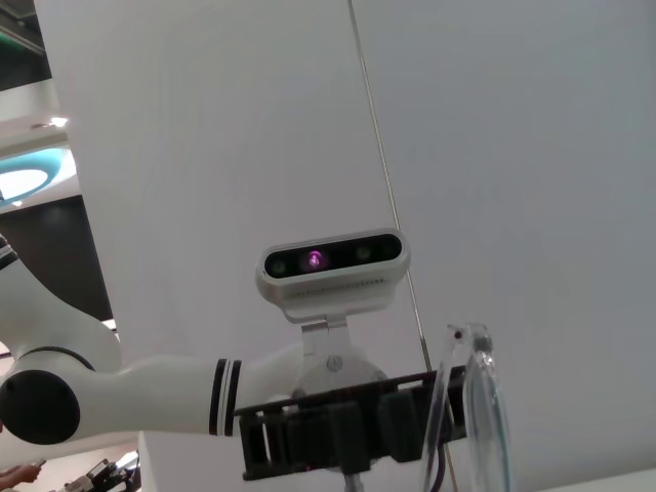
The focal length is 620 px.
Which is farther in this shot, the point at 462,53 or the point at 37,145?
the point at 37,145

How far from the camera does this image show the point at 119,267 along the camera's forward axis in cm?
81.0

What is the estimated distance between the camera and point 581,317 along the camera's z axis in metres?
0.753

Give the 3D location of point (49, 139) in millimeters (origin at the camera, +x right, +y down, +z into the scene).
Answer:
(-2219, -837, 4877)

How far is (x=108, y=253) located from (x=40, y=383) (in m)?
0.394

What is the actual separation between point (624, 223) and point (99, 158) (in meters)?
0.648

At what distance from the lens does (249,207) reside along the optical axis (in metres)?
0.778

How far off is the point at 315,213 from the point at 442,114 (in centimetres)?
19.3

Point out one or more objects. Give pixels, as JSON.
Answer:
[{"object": "glasses", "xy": [482, 420]}]

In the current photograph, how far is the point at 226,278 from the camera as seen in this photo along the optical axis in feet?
2.599

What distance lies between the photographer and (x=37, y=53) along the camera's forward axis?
16.952ft

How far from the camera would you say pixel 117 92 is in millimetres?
783

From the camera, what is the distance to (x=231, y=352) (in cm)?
79.8

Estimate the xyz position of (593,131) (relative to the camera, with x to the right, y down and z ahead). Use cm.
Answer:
(29.7, -13.3, 71.8)

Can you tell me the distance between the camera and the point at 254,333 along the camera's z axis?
2.605 ft

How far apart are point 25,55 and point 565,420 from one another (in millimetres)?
5507

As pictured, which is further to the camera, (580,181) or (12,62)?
(12,62)
